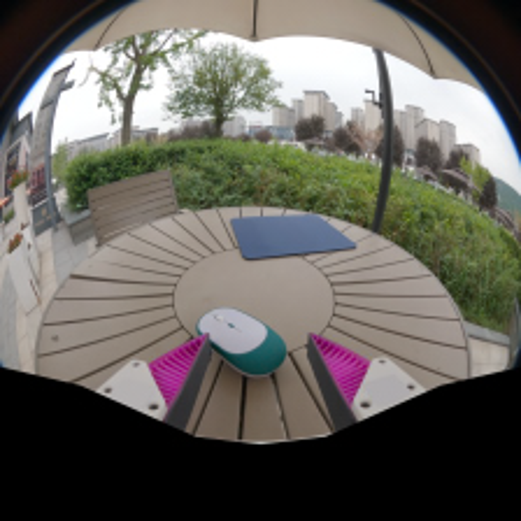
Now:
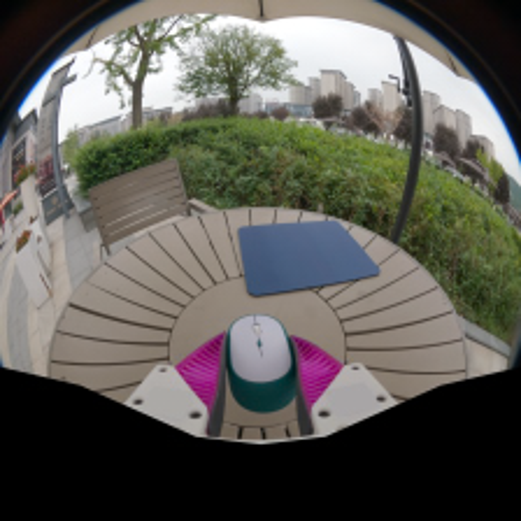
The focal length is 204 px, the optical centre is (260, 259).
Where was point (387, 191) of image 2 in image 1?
[365, 202]
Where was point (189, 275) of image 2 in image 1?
[189, 248]
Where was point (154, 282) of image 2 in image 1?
[158, 254]
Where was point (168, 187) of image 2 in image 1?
[160, 196]
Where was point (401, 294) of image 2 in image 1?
[378, 261]
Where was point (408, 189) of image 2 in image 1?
[381, 191]
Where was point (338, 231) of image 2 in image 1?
[318, 221]
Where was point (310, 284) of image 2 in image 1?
[296, 252]
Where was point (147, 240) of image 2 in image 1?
[147, 228]
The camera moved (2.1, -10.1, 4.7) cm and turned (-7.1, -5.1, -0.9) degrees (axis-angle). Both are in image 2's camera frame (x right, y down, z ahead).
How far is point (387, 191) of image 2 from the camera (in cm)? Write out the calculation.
In image 1: (365, 202)
Lens distortion: too large to triangulate
Estimated depth ≈ 116.5 cm
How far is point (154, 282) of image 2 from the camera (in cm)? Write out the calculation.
In image 1: (158, 254)
Lens distortion: too large to triangulate
Estimated depth ≈ 33.0 cm
